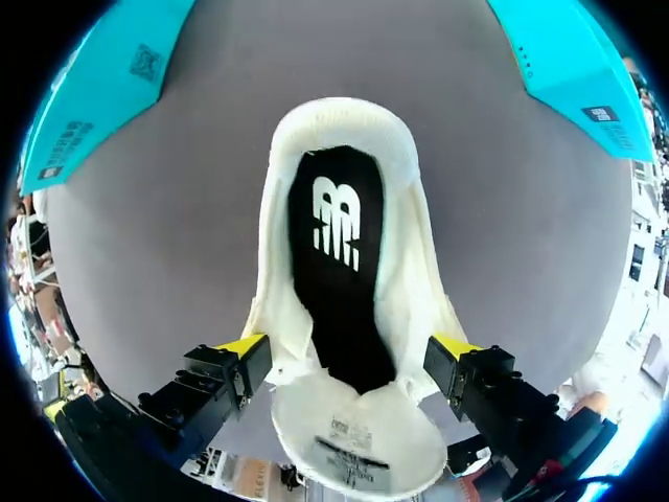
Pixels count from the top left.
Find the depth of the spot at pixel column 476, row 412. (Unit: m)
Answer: 0.054 m
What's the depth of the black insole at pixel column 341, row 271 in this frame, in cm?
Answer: 14.7 cm
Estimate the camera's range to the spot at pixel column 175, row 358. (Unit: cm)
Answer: 20.8 cm
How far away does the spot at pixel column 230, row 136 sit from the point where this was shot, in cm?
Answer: 14.5 cm
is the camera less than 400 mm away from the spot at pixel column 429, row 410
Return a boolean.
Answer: true
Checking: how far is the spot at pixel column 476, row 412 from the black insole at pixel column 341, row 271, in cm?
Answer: 11.5 cm
